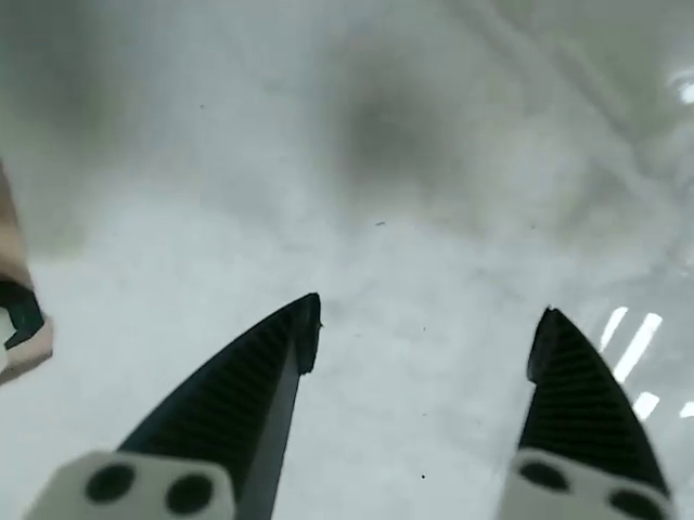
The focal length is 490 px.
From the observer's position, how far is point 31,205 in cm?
15.7

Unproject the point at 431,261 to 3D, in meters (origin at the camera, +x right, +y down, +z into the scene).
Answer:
(0.025, 0.000, 0.162)

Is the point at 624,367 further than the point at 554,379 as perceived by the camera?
Yes

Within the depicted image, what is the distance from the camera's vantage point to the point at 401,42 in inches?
5.21

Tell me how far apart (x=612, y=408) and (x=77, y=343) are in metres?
0.174

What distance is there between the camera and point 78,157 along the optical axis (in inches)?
5.93

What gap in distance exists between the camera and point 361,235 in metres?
0.158

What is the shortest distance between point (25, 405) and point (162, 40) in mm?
154

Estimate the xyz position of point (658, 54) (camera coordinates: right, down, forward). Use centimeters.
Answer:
(7.9, -5.4, 12.8)

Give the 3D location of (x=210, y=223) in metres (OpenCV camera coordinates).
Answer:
(-0.047, -0.012, 0.159)

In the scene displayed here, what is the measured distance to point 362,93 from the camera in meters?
0.139

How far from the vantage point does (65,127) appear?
5.76 inches

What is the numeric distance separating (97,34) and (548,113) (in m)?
0.127

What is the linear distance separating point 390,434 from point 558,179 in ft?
0.371

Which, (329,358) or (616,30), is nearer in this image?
(616,30)

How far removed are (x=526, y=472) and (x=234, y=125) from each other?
0.118 meters

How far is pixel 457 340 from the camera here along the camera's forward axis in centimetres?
17.2

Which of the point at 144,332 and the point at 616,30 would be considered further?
the point at 144,332

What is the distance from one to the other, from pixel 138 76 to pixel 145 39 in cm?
1.1

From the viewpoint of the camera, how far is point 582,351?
0.109 m

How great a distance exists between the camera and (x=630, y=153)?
14.2cm
